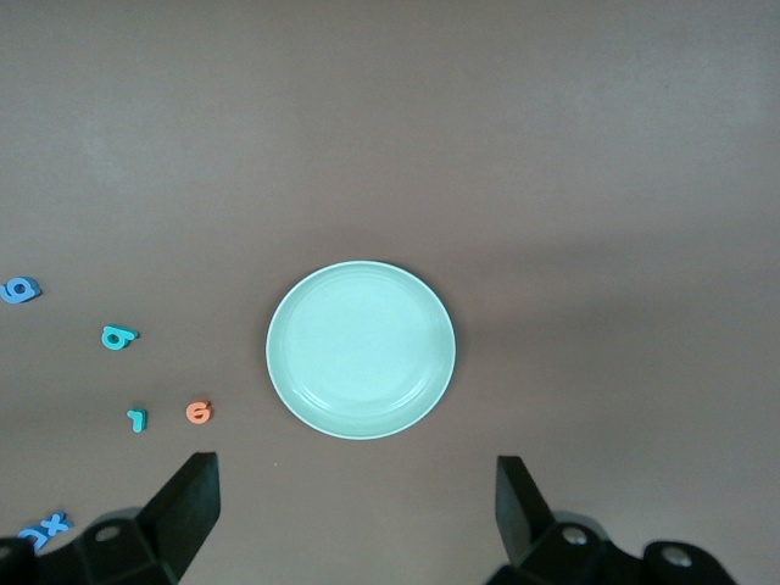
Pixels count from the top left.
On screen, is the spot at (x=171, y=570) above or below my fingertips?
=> below
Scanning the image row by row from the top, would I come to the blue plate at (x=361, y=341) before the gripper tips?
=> yes
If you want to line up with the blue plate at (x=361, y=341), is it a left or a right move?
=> left
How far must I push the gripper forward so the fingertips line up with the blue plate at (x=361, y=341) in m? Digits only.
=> 0.350
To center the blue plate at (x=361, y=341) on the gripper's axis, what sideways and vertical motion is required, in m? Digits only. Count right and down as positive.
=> [-0.020, 0.033]
